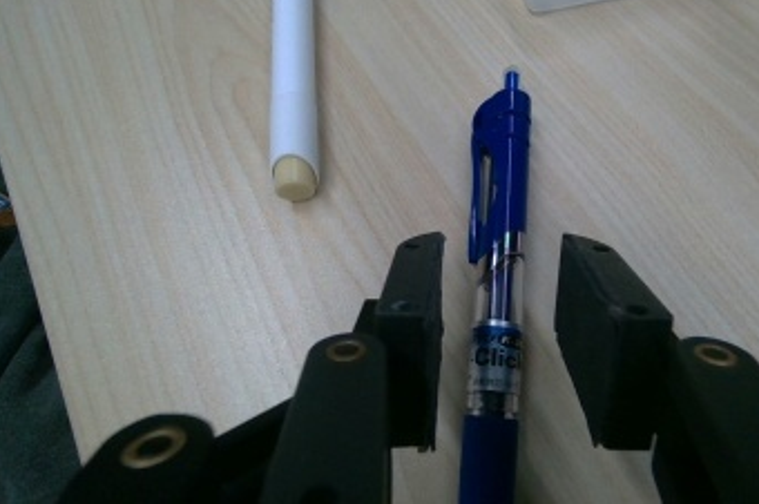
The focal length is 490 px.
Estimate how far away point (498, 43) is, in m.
0.16
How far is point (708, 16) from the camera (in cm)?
15.9
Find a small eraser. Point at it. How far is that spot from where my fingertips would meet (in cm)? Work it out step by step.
Where the fingertips would meet: at (491, 264), depth ≈ 11.2 cm
Small eraser: at (293, 175), depth ≈ 12.7 cm
Ahead = object depth - fingertip depth = 12.7 - 11.2 = 1.5 cm
Right of the fingertips ≈ -5.0 cm
Down from the fingertips ≈ -2.3 cm
Distance = √(ahead² + right² + down²) = √(1.5² + (-5.0)² + (-2.3)²) = 5.7 cm
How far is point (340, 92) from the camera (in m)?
0.15
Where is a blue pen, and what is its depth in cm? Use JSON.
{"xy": [501, 119], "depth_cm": 13.2}
